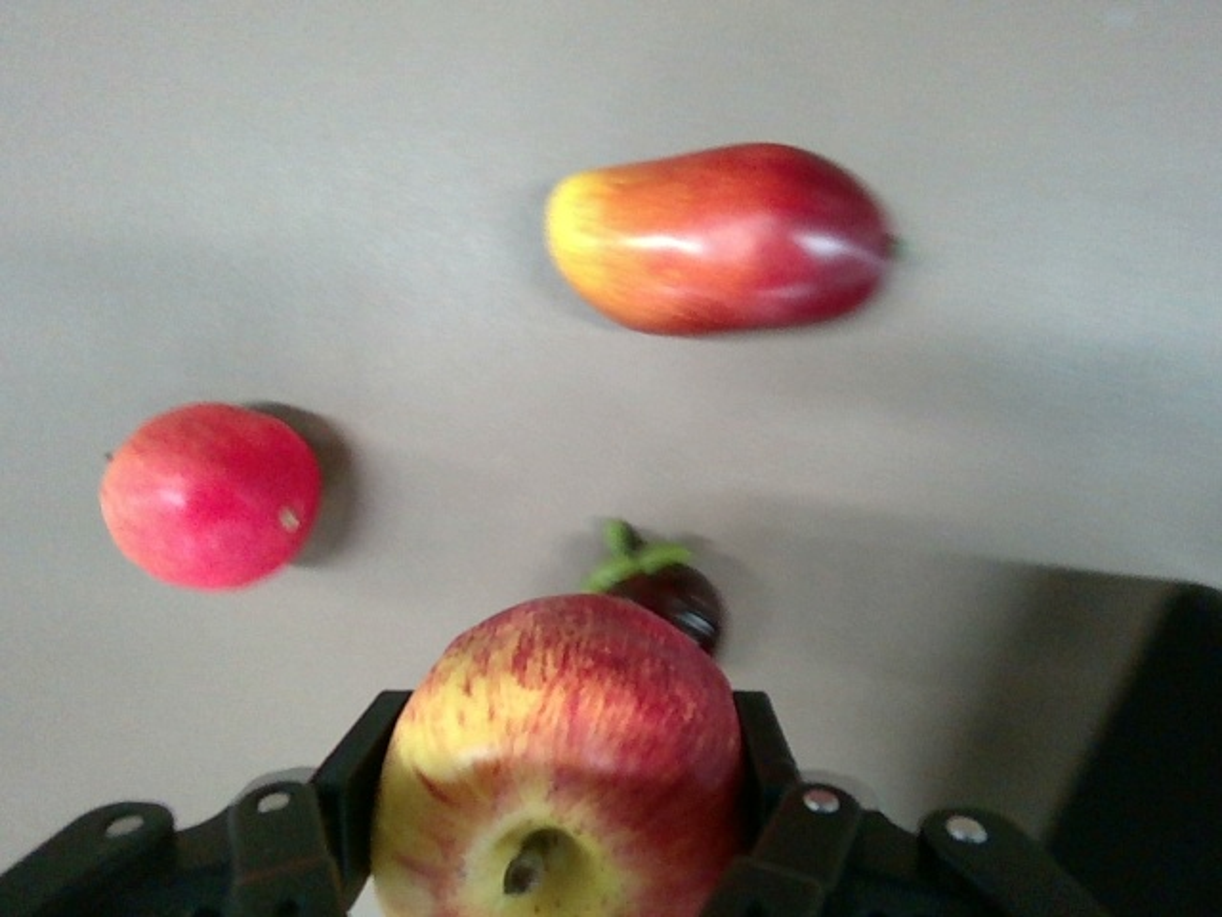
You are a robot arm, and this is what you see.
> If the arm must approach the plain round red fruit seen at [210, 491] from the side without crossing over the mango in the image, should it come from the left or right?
Left.
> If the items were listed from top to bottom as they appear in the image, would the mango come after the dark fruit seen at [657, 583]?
No.
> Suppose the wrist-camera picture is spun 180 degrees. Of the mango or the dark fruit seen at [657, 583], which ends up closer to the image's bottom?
The mango.
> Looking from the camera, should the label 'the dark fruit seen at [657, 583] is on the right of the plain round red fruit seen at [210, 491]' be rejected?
No.
